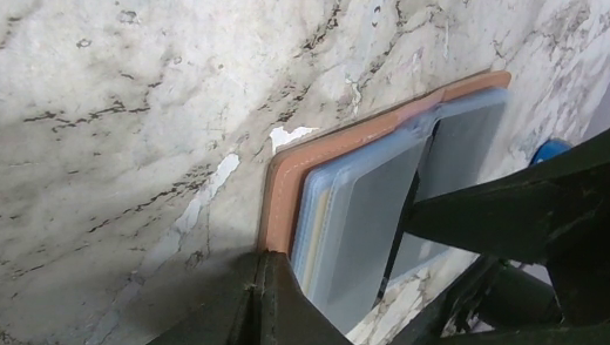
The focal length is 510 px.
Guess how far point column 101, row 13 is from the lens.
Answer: 80 mm.
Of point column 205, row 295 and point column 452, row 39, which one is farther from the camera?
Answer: Point column 452, row 39.
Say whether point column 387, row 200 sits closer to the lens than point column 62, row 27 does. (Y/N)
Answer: N.
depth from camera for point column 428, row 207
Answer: 213 mm.
